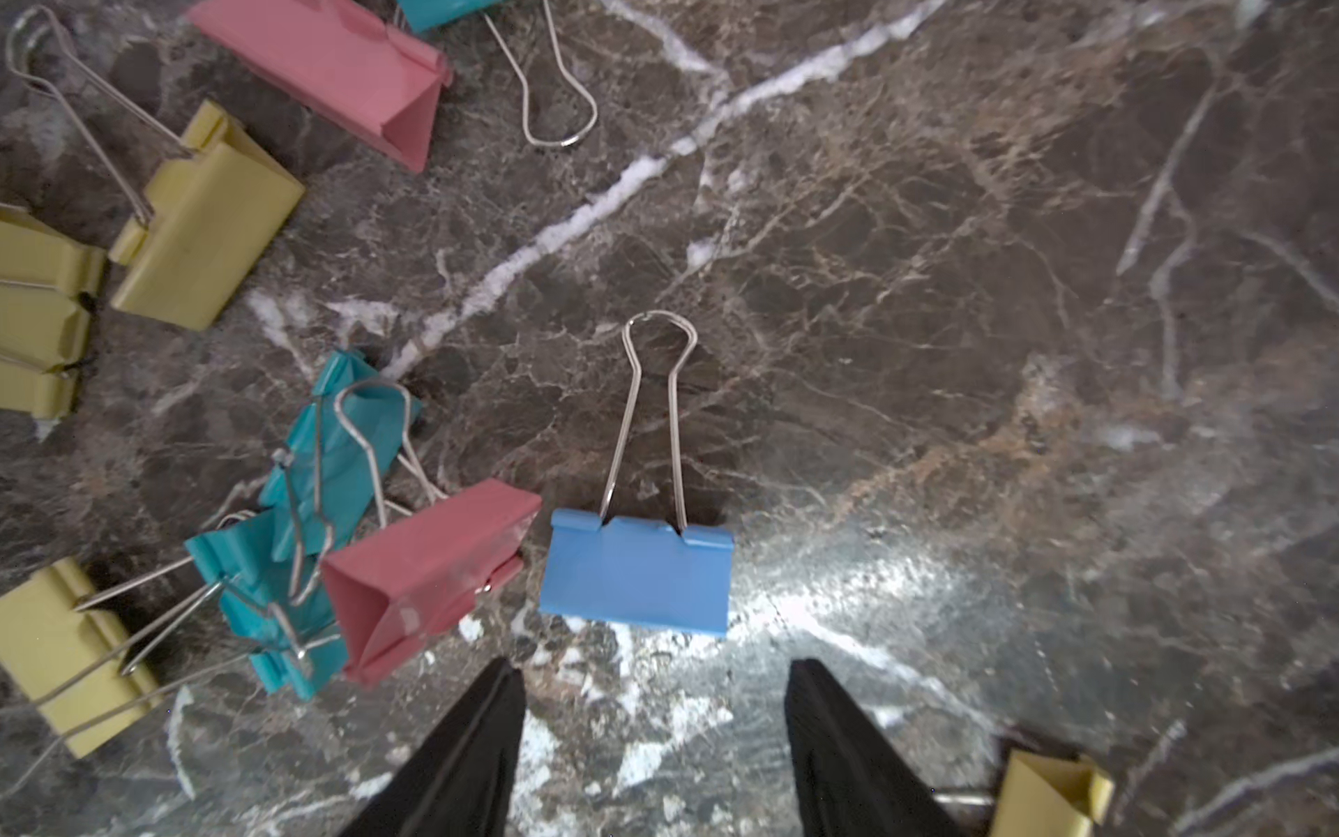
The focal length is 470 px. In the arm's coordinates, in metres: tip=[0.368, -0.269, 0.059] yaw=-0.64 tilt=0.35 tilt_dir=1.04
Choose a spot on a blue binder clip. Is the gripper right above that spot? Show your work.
Blue binder clip: pixel (637, 572)
Going straight down, the gripper lands at: (659, 607)
Gap right in the image: about -0.005 m
Gap up in the image: about 0.007 m
Image right, in the arm's axes = (cos(yaw), sin(yaw)) = (cos(-0.64), sin(-0.64)) = (0.802, -0.597)
Image up, in the arm's axes = (-sin(yaw), cos(yaw)) = (0.597, 0.802)
Move = gap right * image right + gap up * image up = -0.005 * (0.802, -0.597) + 0.007 * (0.597, 0.802) = (0.000, 0.009) m
Goal = tip + move = (0.368, -0.269) + (0.000, 0.009) = (0.368, -0.260) m
Distance to move = sqrt(0.000^2 + 0.009^2) = 0.009 m
Lined up (within 0.02 m)? 0.009 < 0.02, so yes
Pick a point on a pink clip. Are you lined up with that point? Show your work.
Pink clip: pixel (427, 581)
Going straight down, the gripper lands at: (659, 607)
Gap right in the image: about -0.048 m
Gap up in the image: about 0.018 m
Image right, in the arm's axes = (cos(yaw), sin(yaw)) = (cos(-0.64), sin(-0.64)) = (0.802, -0.597)
Image up, in the arm's axes = (-sin(yaw), cos(yaw)) = (0.597, 0.802)
Move = gap right * image right + gap up * image up = -0.048 * (0.802, -0.597) + 0.018 * (0.597, 0.802) = (-0.028, 0.043) m
Goal = tip + move = (0.368, -0.269) + (-0.028, 0.043) = (0.340, -0.226) m
Distance to move = sqrt((-0.028)^2 + 0.043^2) = 0.051 m
Lined up (within 0.02 m)? 0.051 >= 0.02, so no
